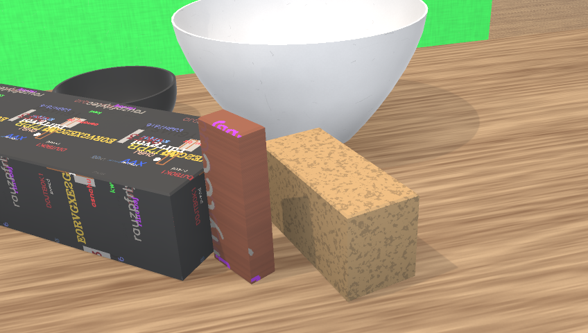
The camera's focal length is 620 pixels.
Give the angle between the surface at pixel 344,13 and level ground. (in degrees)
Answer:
72 degrees
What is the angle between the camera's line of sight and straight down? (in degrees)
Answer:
63 degrees
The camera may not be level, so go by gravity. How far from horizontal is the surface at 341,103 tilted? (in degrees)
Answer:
61 degrees
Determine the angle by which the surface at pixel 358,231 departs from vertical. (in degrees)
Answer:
0 degrees
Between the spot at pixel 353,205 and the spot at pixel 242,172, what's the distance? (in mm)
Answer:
42 mm
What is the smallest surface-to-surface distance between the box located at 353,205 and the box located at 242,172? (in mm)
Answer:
15 mm
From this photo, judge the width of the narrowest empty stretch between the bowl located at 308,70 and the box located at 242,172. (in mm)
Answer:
58 mm
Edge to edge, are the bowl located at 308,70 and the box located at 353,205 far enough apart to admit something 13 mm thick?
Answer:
Yes
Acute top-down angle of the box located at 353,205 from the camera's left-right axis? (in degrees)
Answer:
63 degrees
